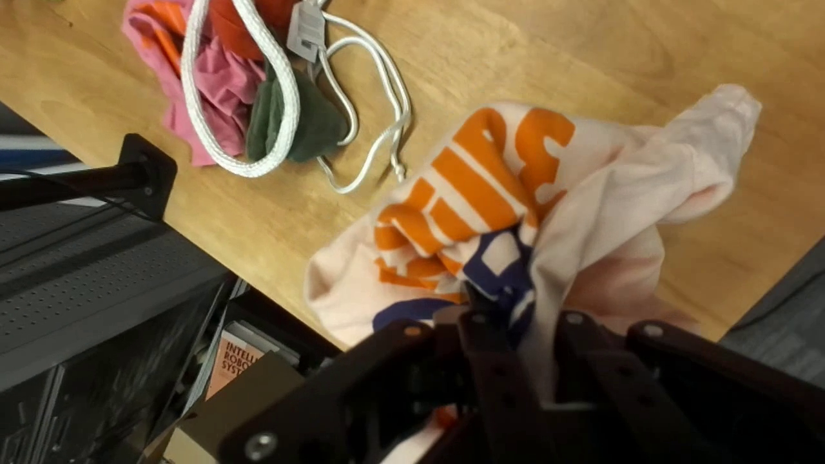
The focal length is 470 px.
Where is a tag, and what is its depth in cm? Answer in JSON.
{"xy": [305, 37], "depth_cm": 42.8}
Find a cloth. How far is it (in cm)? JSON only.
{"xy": [227, 75], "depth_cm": 44.6}
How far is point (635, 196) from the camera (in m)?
0.142
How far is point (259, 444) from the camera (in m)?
0.083
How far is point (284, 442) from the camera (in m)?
0.084
